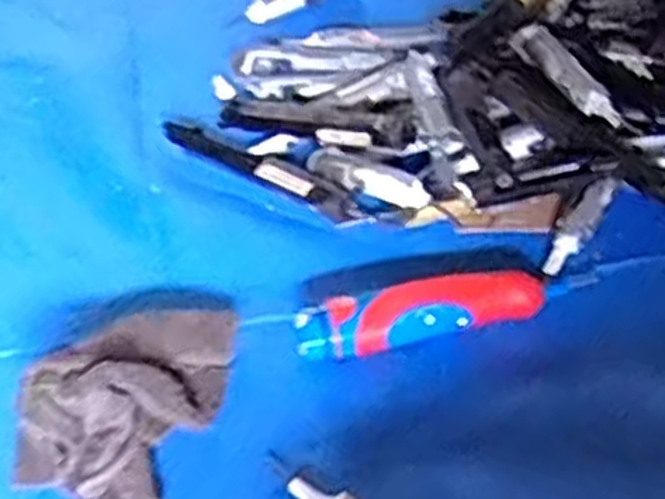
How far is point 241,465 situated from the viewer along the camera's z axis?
0.491 metres

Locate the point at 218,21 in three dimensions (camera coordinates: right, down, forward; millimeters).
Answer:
(-82, -167, 758)

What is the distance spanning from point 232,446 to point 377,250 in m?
0.145

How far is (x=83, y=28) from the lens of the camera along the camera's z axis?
77.3 cm

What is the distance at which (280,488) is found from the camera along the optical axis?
1.574ft

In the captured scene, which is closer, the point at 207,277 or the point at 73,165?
the point at 207,277

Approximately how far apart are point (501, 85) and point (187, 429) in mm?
272

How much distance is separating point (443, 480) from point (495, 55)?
0.881 ft

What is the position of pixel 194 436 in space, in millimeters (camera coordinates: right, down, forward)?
(-64, 89, 505)

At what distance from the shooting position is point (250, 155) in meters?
0.634

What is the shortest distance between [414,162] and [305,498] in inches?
8.11

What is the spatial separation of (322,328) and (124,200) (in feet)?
0.583

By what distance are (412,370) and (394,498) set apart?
0.070 metres

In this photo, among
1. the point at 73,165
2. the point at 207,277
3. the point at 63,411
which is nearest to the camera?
the point at 63,411

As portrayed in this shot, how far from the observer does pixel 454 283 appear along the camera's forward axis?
52.2 centimetres

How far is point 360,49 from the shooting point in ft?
2.284

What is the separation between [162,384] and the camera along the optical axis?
1.665ft

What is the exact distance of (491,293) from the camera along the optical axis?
0.521 metres

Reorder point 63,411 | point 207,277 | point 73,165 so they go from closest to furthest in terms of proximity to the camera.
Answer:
1. point 63,411
2. point 207,277
3. point 73,165

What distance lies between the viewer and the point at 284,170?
2.029 ft

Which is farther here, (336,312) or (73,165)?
(73,165)

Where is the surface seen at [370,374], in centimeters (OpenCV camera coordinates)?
(2.0, 6.2, 51.3)
